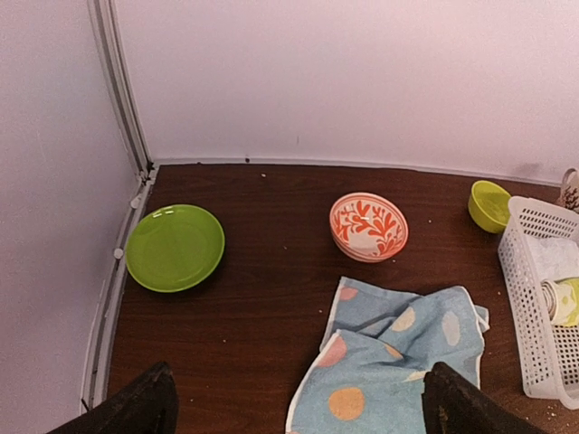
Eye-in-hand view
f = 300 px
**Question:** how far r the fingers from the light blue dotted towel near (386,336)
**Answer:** 11.4 inches.

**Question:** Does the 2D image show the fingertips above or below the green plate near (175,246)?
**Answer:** Below.

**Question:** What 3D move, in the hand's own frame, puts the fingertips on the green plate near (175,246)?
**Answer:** Left: 7.3 inches, then down: 4.6 inches, then forward: 12.3 inches.

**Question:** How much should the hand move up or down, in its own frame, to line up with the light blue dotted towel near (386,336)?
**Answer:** Down: 7.1 inches.

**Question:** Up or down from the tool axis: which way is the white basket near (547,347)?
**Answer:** Down.

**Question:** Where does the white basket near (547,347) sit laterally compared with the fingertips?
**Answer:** Right: 12.9 inches.

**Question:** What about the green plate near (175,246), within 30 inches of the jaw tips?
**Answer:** Yes.

